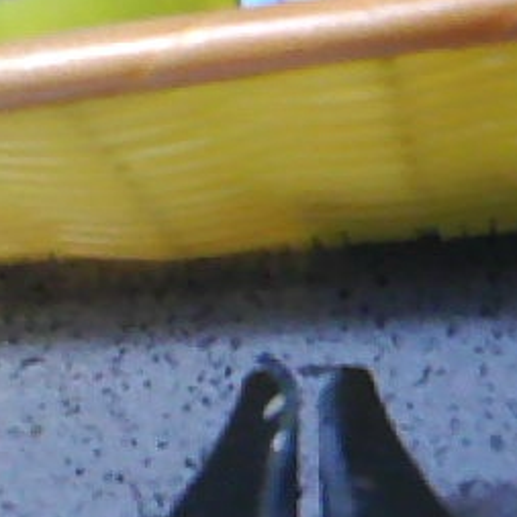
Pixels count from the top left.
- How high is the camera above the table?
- 135 millimetres.
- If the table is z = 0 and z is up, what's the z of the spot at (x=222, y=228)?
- 19 millimetres.
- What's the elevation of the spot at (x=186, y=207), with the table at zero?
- 28 millimetres.
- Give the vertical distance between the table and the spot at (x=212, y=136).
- 50 millimetres.
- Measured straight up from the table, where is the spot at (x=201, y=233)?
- 18 millimetres.
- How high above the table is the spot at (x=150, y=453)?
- 0 millimetres.
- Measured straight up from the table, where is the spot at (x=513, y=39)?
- 68 millimetres.
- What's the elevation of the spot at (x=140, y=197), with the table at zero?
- 33 millimetres.
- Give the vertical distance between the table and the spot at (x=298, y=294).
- 0 millimetres.
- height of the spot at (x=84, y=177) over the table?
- 42 millimetres.
